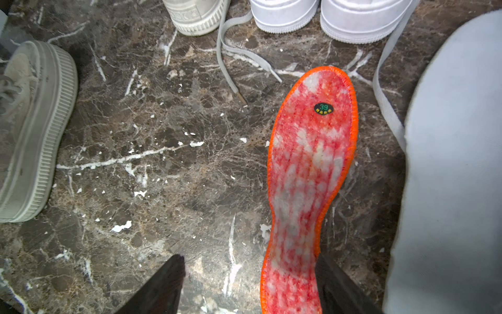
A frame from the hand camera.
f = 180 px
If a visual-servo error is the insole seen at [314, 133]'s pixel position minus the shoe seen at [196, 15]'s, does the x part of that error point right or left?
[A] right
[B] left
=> [A]
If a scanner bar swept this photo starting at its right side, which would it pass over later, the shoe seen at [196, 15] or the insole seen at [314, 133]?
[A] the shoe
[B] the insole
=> [A]
